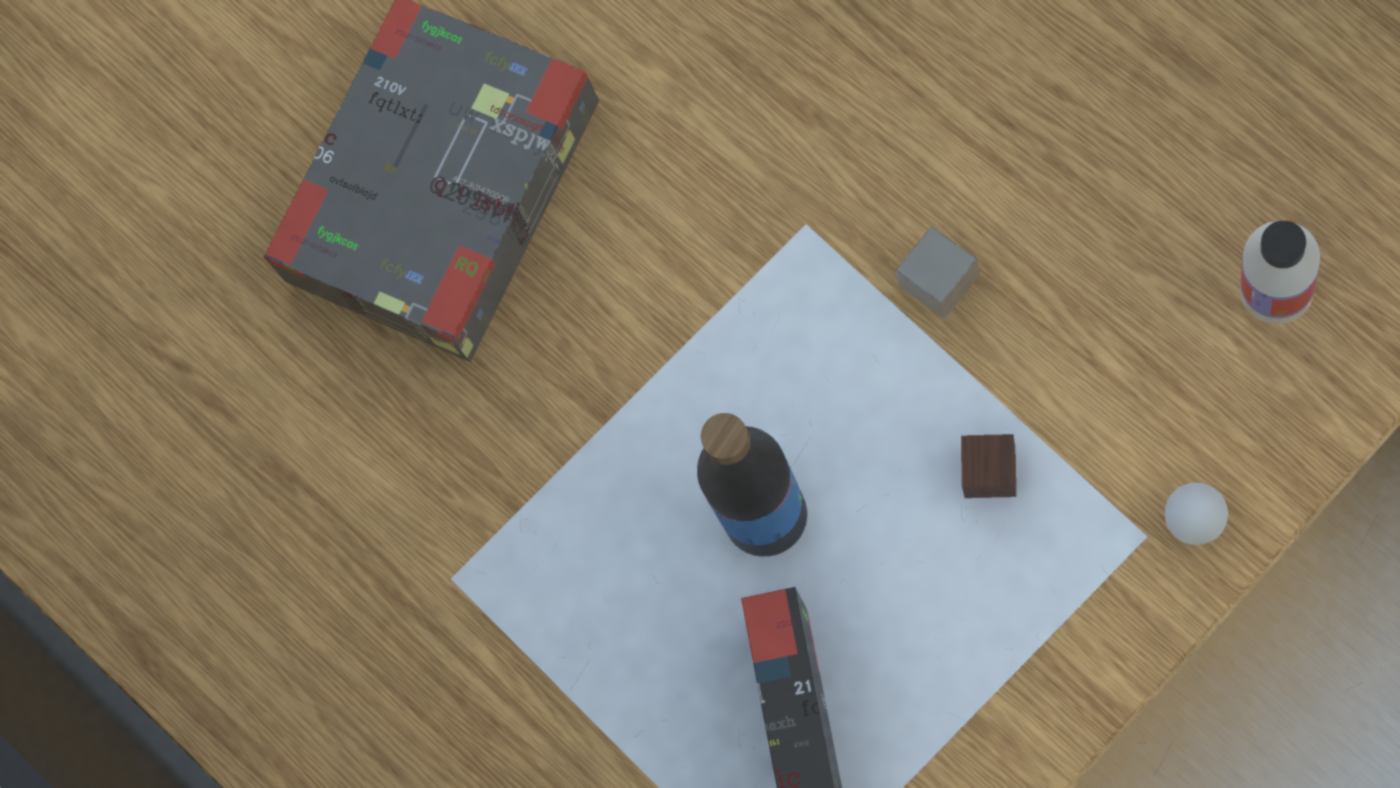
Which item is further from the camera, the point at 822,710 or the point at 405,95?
the point at 405,95

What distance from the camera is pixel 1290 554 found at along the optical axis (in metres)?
2.99

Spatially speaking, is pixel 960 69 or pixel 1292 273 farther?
pixel 960 69

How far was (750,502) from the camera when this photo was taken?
6.864ft

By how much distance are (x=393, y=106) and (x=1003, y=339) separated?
46.8cm

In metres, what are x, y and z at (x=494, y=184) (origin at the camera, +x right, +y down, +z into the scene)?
(-0.146, -0.149, 2.265)

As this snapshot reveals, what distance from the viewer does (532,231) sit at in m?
2.31

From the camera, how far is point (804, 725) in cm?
211.5

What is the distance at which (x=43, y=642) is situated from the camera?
7.491 ft

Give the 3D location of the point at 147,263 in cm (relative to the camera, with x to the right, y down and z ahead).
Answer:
(-40.8, -9.6, 235.5)

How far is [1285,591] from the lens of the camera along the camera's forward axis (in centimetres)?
298.4

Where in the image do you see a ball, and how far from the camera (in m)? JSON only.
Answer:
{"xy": [1196, 513], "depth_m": 2.160}

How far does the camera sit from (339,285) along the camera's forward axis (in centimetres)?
226.1

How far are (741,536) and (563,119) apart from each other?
1.098ft

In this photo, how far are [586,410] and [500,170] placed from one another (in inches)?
7.16

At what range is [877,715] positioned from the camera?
7.203ft

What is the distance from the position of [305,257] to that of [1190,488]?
644mm
